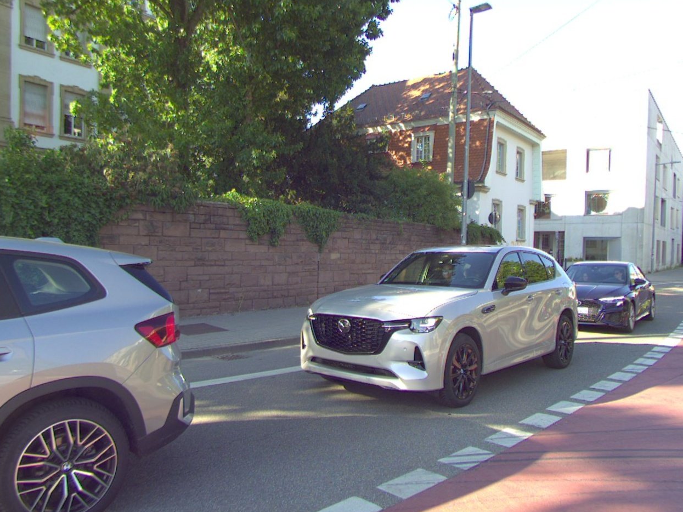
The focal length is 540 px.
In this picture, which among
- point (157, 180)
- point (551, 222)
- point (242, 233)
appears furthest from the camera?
point (551, 222)

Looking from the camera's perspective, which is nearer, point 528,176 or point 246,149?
point 246,149

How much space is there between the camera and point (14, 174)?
8769mm

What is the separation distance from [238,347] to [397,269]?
3.07 meters

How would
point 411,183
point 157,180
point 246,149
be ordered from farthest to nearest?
point 411,183 > point 246,149 > point 157,180

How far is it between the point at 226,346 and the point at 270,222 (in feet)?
15.5

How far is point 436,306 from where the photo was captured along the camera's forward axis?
5.44 m

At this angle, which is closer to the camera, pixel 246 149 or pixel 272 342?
pixel 272 342

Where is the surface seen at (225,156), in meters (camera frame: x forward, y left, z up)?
(15.36, 3.31, 2.73)

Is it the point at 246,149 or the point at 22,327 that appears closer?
the point at 22,327

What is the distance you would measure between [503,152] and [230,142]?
1818 centimetres

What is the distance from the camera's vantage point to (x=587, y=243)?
1779 inches

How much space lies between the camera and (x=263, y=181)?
17.1 meters

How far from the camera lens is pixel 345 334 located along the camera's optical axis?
18.7 ft

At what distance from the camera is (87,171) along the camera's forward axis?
9434mm

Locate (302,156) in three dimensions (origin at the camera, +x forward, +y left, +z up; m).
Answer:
(17.31, 1.27, 3.05)

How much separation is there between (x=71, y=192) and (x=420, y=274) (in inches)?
249

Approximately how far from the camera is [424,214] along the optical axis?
1984cm

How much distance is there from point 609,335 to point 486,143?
17017 millimetres

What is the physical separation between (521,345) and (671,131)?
54085mm

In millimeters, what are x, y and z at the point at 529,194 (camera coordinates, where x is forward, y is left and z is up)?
(31739, -10649, 3365)

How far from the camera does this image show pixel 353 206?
18616mm

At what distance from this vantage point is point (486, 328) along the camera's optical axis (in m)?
5.99
